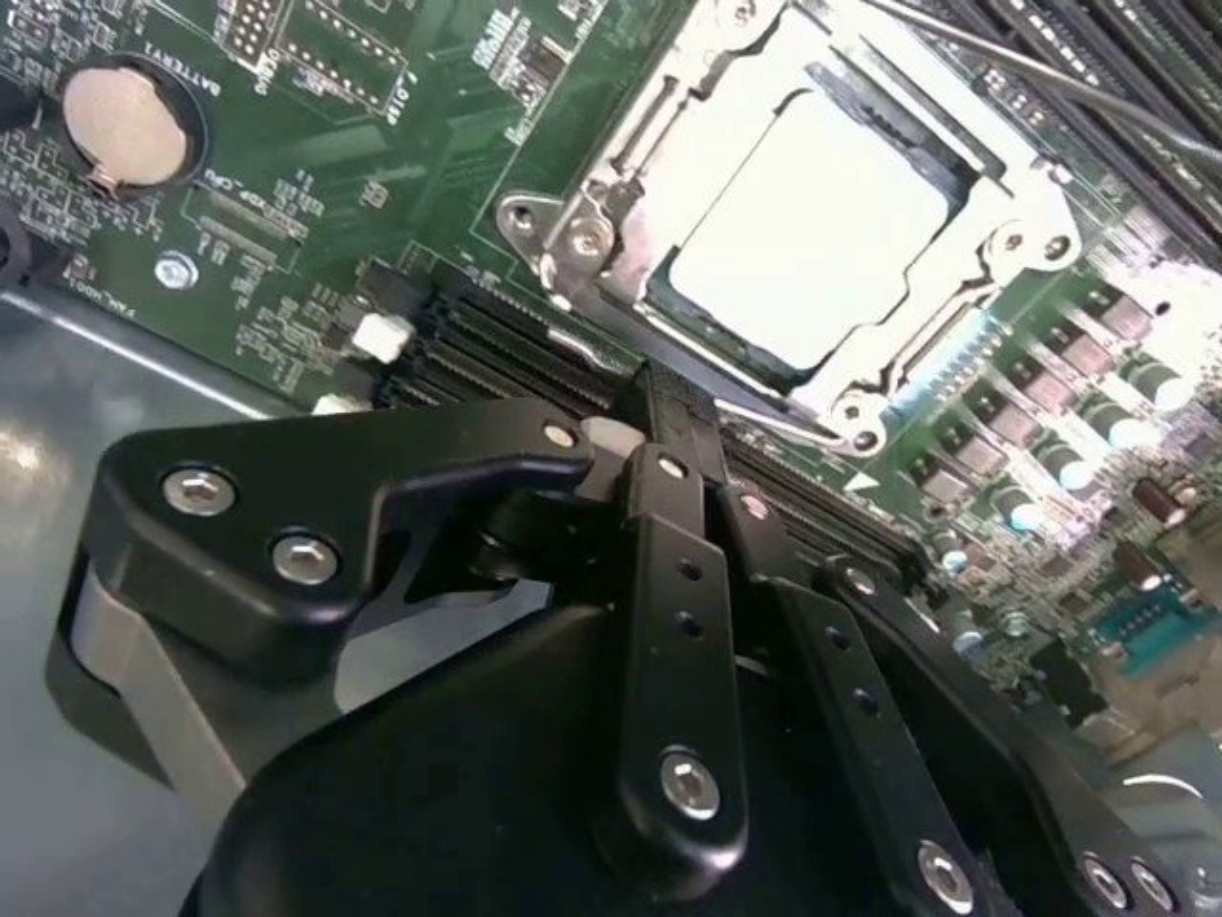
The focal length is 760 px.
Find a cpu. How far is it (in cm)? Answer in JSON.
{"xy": [818, 220], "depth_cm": 14.4}
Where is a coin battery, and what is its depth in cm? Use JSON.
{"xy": [130, 119], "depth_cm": 13.1}
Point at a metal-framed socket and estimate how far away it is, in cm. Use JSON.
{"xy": [573, 226], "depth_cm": 14.5}
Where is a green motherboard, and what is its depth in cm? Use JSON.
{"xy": [325, 211], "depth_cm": 14.7}
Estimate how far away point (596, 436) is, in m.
0.133
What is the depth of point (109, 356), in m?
0.152
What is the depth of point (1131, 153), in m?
0.145
